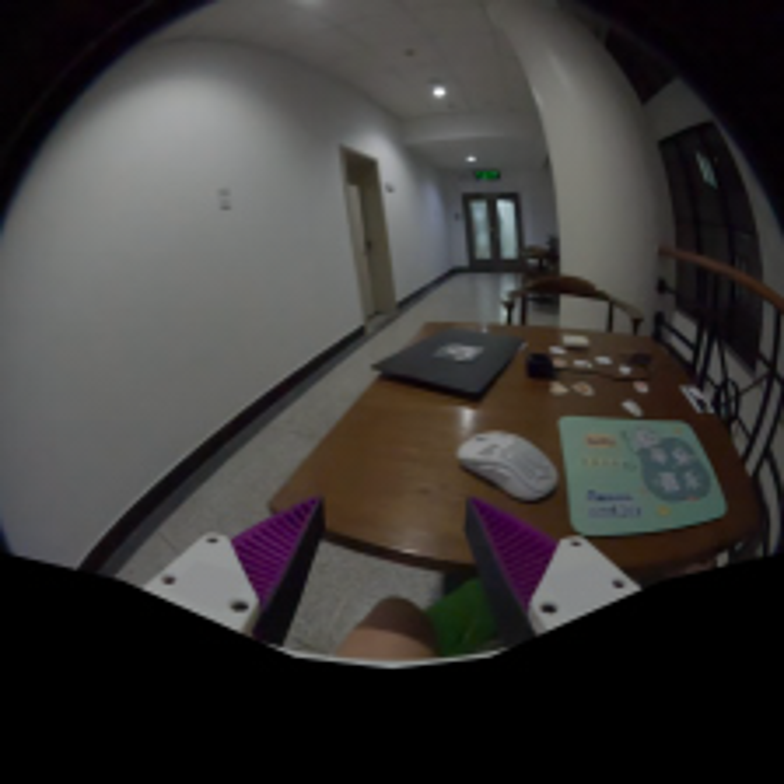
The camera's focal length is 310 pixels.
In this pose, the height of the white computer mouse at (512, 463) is 0.039 meters.
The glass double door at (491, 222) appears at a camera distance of 6.087 meters.
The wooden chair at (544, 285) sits 1.321 meters from the camera.
